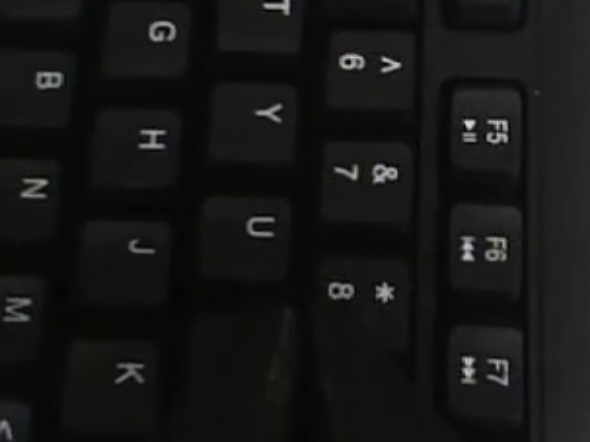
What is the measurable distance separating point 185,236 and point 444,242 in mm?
42

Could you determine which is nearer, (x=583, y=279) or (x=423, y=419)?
(x=423, y=419)

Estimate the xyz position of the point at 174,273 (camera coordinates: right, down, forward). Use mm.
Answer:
(-19, 8, 155)

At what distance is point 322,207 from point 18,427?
5.8 centimetres

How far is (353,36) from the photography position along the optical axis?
0.521 feet

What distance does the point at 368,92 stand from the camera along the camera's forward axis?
157mm

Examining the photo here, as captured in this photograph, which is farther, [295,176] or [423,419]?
[295,176]

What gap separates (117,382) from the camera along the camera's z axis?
15.2 centimetres

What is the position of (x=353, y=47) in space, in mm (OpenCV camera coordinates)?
(10, -29, 159)

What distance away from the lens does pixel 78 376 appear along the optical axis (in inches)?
6.00

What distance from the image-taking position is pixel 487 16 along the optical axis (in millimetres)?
160

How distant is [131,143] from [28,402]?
0.144ft

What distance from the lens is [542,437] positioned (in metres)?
0.149

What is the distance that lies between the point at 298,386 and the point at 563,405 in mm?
66

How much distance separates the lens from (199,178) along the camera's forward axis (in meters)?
0.158

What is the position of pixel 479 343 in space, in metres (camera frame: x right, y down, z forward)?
(0.028, 0.019, 0.149)

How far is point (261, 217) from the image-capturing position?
15.5 cm

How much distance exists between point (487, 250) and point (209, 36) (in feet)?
0.193

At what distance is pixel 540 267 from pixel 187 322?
5.7cm

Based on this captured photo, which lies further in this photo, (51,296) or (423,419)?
(51,296)

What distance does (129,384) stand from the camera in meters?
0.152
